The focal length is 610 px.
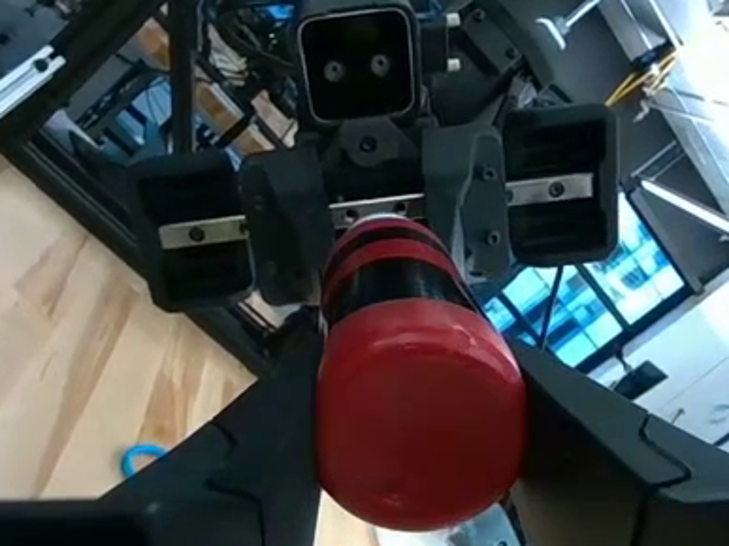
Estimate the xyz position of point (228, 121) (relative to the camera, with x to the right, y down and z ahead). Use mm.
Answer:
(-333, -373, 1509)

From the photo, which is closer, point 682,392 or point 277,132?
point 277,132

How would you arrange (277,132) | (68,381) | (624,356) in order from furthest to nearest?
(624,356) > (277,132) > (68,381)

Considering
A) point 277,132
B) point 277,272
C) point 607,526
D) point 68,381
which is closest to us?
point 607,526

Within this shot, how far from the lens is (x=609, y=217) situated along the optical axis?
0.238 m

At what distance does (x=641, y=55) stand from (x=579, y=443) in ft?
14.813

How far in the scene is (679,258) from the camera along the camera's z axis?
4488 millimetres

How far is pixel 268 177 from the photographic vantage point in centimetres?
21.0

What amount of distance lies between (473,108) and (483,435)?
9.15 inches

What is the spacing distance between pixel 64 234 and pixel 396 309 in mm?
539

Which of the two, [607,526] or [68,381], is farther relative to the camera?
[68,381]

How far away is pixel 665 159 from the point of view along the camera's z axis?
4520 mm

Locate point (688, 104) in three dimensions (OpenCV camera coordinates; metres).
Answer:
(2.293, -1.193, 4.314)

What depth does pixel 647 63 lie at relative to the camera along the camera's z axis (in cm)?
394.7

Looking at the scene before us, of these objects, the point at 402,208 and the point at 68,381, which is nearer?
the point at 402,208

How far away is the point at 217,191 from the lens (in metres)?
0.238

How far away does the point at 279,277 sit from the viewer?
8.39 inches

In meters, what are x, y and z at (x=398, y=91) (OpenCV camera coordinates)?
(0.013, -0.072, 0.244)

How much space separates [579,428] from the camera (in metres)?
0.072

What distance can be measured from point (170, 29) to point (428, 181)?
1.384 feet

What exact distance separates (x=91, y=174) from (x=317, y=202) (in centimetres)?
50.1

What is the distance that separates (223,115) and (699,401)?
13.360 ft

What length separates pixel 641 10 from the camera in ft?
12.569
